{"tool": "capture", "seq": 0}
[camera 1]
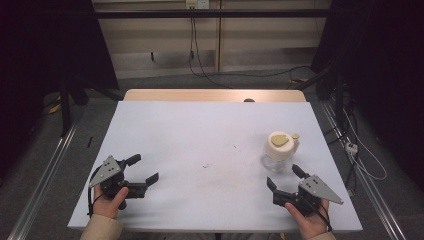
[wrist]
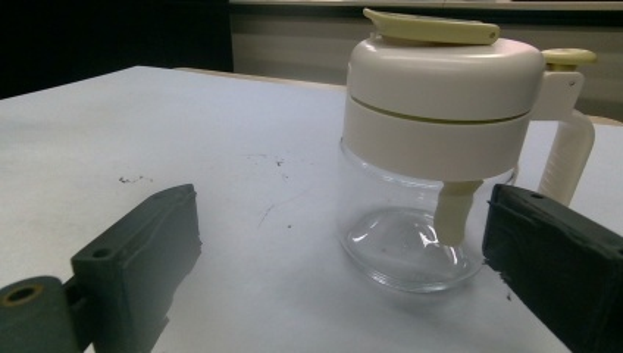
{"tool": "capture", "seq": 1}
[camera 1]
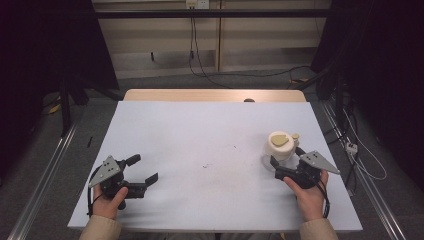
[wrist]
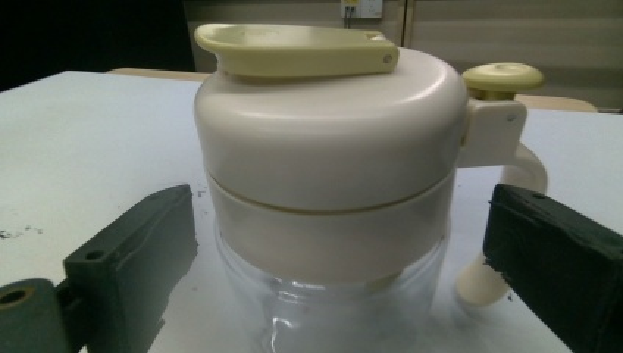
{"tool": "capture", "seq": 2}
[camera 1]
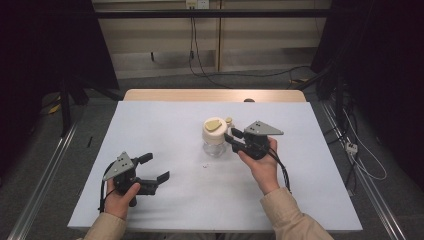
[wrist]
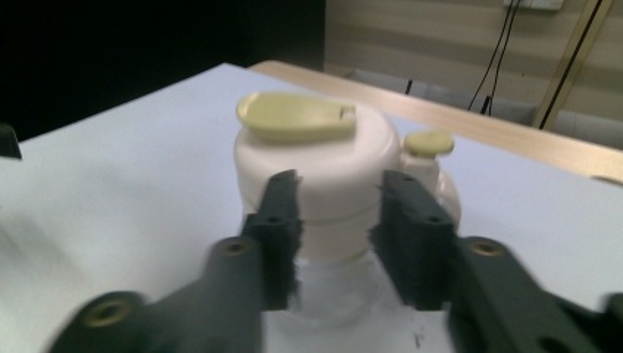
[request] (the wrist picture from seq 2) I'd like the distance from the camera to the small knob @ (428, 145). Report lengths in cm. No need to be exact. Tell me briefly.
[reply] About 14 centimetres from the camera.
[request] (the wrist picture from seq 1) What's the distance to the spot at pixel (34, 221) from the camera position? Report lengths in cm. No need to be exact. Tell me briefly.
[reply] Around 22 centimetres.
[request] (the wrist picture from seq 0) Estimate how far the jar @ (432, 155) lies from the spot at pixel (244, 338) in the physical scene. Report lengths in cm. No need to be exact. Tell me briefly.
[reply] Around 11 centimetres, point to point.
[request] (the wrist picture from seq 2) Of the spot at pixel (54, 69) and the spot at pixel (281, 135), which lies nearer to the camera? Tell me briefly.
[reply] the spot at pixel (281, 135)
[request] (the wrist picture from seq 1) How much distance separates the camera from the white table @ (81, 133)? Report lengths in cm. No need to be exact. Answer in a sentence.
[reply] The white table @ (81, 133) sits about 34 centimetres away.
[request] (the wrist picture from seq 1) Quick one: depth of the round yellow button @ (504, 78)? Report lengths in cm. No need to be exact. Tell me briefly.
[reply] 9 centimetres or so.
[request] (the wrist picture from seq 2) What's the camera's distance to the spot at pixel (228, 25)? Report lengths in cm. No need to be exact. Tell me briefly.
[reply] 92 centimetres from the camera.
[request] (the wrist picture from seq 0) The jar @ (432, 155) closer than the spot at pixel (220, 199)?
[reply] Yes.
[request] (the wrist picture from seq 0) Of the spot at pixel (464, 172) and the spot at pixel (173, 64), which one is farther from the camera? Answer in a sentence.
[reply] That would be the spot at pixel (173, 64).
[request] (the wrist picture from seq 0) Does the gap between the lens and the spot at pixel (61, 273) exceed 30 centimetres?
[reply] No.
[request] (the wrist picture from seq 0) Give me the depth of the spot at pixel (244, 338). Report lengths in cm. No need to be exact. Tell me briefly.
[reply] Roughly 14 centimetres from the viewpoint.
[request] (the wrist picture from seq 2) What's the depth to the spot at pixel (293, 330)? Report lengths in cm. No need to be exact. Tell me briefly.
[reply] Looks like 19 centimetres.
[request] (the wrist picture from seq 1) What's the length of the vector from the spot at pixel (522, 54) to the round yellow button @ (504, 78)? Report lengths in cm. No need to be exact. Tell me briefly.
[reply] Straight line: 150 centimetres.
